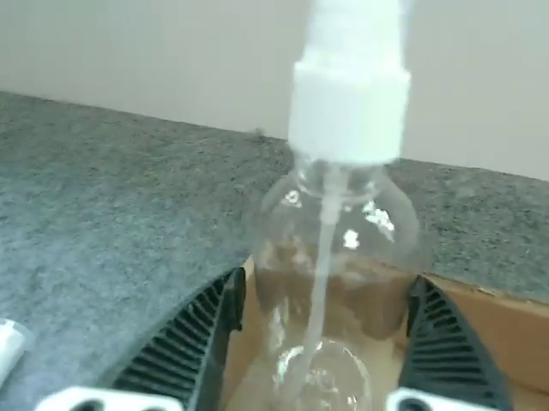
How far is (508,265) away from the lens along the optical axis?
192 mm

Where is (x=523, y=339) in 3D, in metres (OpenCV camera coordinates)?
(0.081, 0.045, 0.131)

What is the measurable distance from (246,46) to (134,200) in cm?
13.6

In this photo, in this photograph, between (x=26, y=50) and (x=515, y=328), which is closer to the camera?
(x=515, y=328)

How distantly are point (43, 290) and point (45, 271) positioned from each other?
0.046 ft

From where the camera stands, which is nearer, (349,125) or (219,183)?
(349,125)

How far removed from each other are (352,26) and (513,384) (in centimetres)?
14.2

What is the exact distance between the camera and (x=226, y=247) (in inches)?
8.33

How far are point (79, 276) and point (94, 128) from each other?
0.600ft

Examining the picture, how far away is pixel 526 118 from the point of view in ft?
0.77

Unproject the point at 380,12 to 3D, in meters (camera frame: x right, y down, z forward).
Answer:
(0.017, -0.034, 0.068)

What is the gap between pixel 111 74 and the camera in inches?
13.79

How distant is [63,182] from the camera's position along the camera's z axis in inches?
10.65

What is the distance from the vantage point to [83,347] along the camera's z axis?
0.17 meters

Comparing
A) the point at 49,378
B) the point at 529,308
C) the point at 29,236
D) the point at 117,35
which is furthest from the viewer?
the point at 117,35

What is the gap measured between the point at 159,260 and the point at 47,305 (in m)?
0.06

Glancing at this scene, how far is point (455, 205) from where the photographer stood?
23.1 centimetres

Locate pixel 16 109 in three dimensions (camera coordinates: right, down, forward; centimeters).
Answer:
(-26.2, -9.5, 38.0)

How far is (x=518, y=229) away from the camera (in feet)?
0.70

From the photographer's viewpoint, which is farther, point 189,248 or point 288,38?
point 288,38

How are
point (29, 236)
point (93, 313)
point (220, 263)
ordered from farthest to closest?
point (29, 236) > point (220, 263) > point (93, 313)

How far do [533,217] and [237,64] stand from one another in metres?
0.22

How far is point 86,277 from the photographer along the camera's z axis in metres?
0.20
